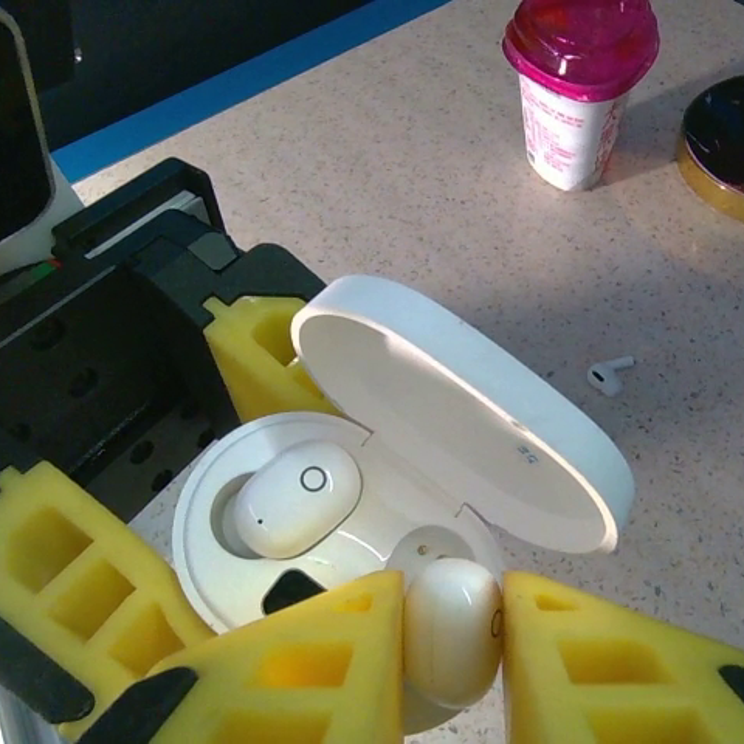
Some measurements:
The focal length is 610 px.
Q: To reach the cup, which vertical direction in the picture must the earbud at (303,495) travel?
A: Up.
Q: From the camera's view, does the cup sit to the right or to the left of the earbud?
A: Right.
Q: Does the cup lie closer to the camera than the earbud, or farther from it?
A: Farther.
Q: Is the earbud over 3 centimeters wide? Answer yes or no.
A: No.
